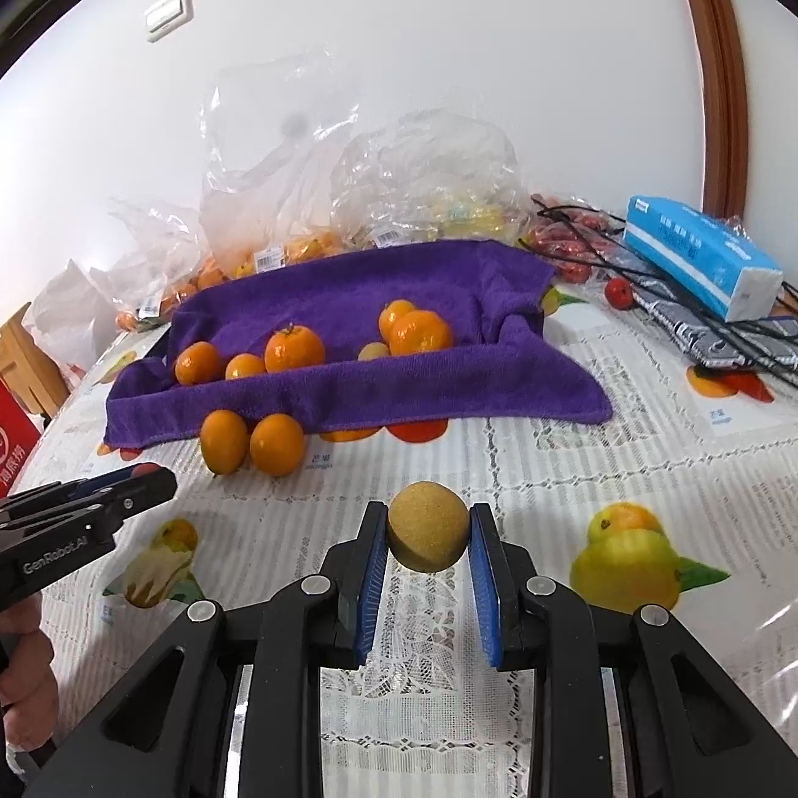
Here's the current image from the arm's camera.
Work out which of the blue tissue pack and the fruit-print tablecloth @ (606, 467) is closer to the camera.
the fruit-print tablecloth
Would you mind estimating how wide the round tan-yellow fruit is, in centimetres?
approximately 2.4 cm
How far is the blue tissue pack @ (701, 258) to the fruit-print tablecloth, in centimetres?
approximately 21.9 cm
Where along the depth axis is the round tan-yellow fruit, counting from the camera, in centimetres?
approximately 10.4 cm
